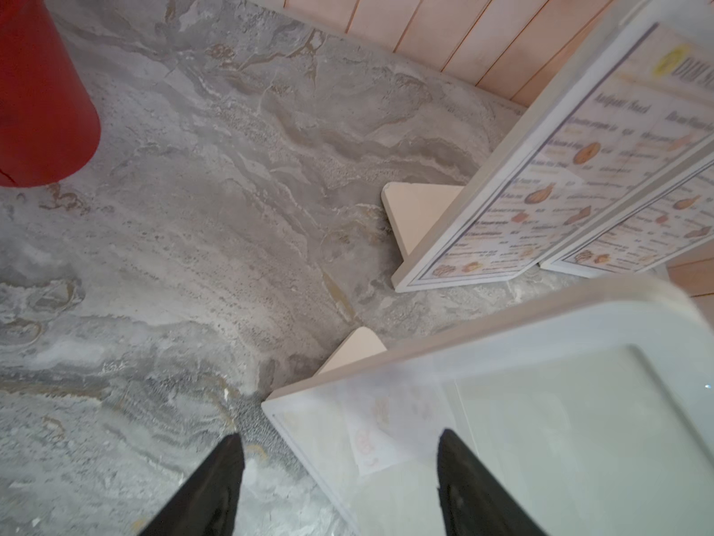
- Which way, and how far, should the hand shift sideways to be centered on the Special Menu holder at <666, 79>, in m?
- Right 0.159 m
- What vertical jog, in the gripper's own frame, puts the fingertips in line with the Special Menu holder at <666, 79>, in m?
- Up 0.101 m
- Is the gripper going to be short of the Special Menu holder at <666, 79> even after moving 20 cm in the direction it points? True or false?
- False
